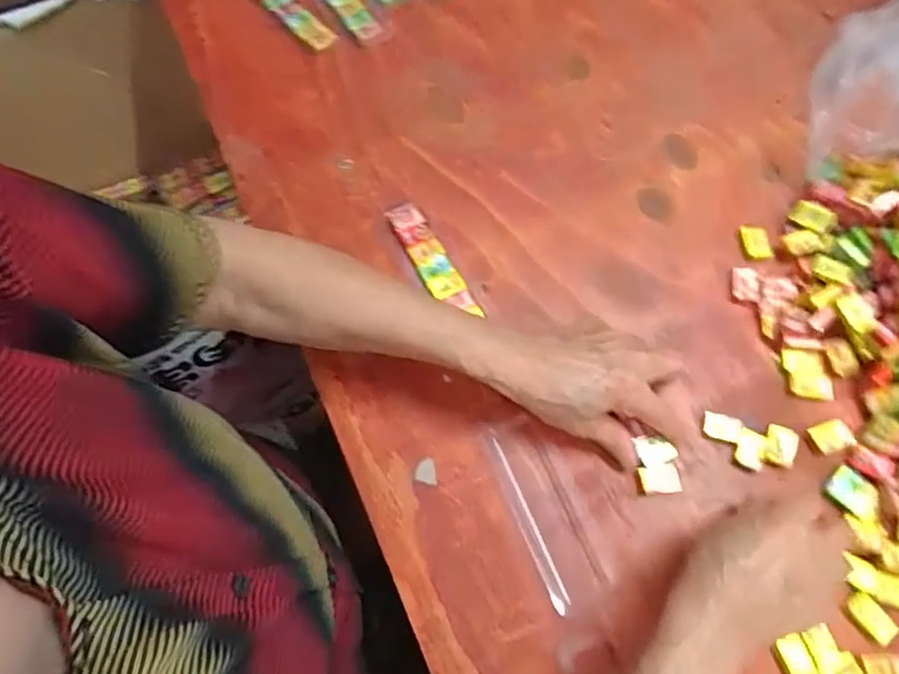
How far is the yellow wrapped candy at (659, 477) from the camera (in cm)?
43.2
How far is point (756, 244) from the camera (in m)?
0.489
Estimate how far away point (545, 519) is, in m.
0.420
